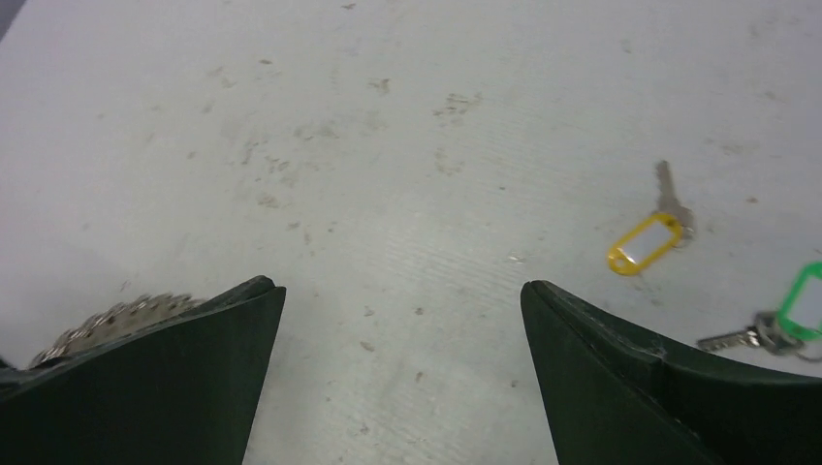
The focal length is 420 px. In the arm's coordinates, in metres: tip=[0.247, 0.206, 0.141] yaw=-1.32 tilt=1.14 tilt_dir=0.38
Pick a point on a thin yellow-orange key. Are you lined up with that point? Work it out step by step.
Thin yellow-orange key: at (654, 236)
Going straight down, the gripper lands at: (460, 309)
Error right in the image ≈ 0.126 m
Error up in the image ≈ 0.043 m
Image right, in the arm's axes = (cos(yaw), sin(yaw)) = (cos(-1.32), sin(-1.32)) = (0.248, -0.969)
Image up, in the arm's axes = (-sin(yaw), cos(yaw)) = (0.969, 0.248)
Move = error right × image right + error up × image up = 0.126 × (0.248, -0.969) + 0.043 × (0.969, 0.248) = (0.073, -0.111) m
Target = tip + move = (0.247, 0.206) + (0.073, -0.111) = (0.320, 0.095) m
Length of the move = √(0.073² + (-0.111)²) = 0.133 m
Lined up (within 0.02 m)? 0.133 ≥ 0.02, so no
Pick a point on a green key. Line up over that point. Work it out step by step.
Green key: at (800, 310)
Going straight down, the gripper lands at: (460, 309)
Error right in the image ≈ 0.193 m
Error up in the image ≈ -0.005 m
Image right, in the arm's axes = (cos(yaw), sin(yaw)) = (cos(-1.32), sin(-1.32)) = (0.248, -0.969)
Image up, in the arm's axes = (-sin(yaw), cos(yaw)) = (0.969, 0.248)
Move = error right × image right + error up × image up = 0.193 × (0.248, -0.969) + (-0.005) × (0.969, 0.248) = (0.043, -0.188) m
Target = tip + move = (0.247, 0.206) + (0.043, -0.188) = (0.290, 0.018) m
Length of the move = √(0.043² + (-0.188)²) = 0.193 m
Lined up before the move (within 0.02 m)? 0.193 ≥ 0.02, so no
